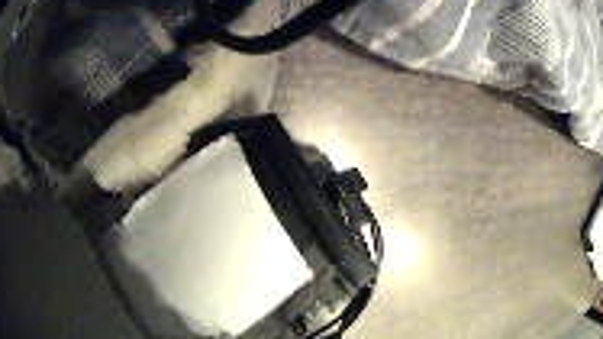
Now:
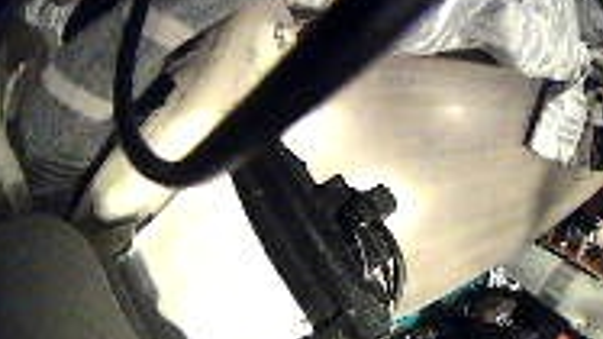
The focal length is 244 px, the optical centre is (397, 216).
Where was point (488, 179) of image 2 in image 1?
[566, 275]
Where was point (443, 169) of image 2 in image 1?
[536, 278]
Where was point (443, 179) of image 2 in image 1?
[534, 288]
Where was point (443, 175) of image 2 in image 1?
[535, 285]
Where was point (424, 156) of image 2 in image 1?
[524, 271]
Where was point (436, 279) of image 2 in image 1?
out of view
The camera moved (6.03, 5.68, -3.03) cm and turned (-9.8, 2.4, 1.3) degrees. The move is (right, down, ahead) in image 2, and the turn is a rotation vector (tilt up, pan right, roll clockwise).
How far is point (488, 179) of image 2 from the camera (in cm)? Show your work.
Same point in image 1: (566, 275)
Lens distortion: too large to triangulate
Depth: about 24.7 cm
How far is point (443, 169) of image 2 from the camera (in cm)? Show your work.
Same point in image 1: (536, 278)
Lens distortion: too large to triangulate
Depth: about 20.9 cm
